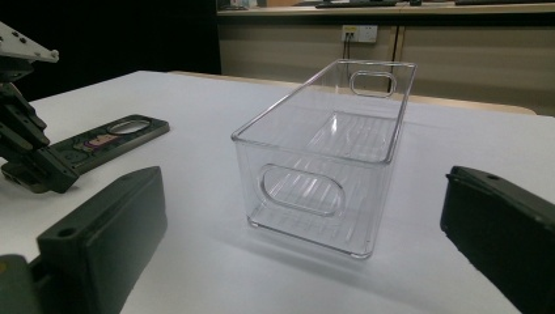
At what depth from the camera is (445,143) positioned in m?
0.311

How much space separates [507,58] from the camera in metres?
1.218

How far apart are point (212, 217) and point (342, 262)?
0.104m

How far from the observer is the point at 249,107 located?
433 millimetres

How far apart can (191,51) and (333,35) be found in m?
0.718

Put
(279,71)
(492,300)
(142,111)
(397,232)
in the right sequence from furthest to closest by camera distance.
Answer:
1. (279,71)
2. (142,111)
3. (397,232)
4. (492,300)

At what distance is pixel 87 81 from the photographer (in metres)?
0.894

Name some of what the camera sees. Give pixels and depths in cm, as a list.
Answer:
- plate [105,140]: 33.4 cm

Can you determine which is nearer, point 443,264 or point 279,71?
point 443,264

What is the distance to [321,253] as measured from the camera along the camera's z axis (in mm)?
189

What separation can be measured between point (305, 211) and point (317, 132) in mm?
167

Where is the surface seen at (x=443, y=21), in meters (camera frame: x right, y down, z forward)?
(0.712, -0.579, 1.211)

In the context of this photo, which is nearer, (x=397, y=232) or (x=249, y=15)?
(x=397, y=232)

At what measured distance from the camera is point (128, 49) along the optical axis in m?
1.026

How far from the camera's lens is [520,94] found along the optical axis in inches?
49.74

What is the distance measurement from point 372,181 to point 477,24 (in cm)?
137.8

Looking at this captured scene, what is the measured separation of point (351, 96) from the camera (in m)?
0.394

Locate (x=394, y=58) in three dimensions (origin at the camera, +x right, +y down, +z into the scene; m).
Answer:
(0.586, -0.489, 1.411)
